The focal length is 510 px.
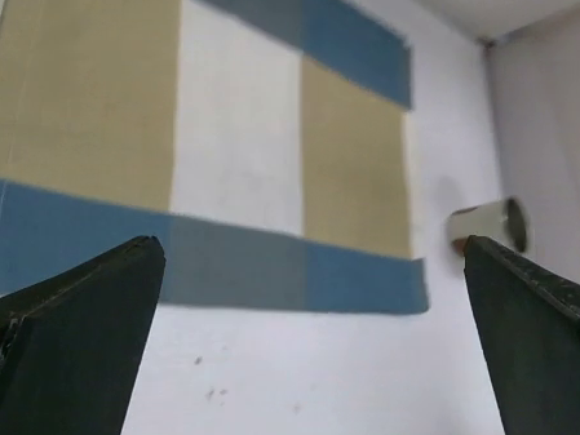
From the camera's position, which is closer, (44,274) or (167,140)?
(44,274)

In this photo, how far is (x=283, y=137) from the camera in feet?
1.54

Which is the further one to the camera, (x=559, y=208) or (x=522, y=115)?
(x=522, y=115)

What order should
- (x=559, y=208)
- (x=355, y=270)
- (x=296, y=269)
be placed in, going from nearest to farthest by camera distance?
(x=296, y=269), (x=355, y=270), (x=559, y=208)

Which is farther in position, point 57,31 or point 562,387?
point 57,31

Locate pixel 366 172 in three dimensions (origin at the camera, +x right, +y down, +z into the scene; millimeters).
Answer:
(84, -50, 546)

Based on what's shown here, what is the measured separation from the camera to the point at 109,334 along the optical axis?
0.394ft

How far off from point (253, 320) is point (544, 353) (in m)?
0.34

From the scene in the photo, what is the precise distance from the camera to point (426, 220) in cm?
61.7

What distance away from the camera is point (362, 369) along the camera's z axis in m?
0.50

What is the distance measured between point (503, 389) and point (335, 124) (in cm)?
43.0

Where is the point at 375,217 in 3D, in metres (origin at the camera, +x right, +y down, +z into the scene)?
(0.093, 0.000, 0.545)

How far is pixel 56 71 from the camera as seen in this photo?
344 millimetres

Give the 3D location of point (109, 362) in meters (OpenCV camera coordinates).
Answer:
(-0.041, 0.033, 0.120)

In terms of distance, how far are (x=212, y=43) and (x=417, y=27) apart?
372mm

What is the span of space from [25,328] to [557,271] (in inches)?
35.08

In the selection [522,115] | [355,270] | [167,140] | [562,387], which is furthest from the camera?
[522,115]

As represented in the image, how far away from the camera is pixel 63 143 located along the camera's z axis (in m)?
0.34

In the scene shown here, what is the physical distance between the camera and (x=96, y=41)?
0.36 metres

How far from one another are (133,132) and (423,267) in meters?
0.37

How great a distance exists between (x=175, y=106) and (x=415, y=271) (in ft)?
1.09

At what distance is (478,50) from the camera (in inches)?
31.85

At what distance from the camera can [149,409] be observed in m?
0.35
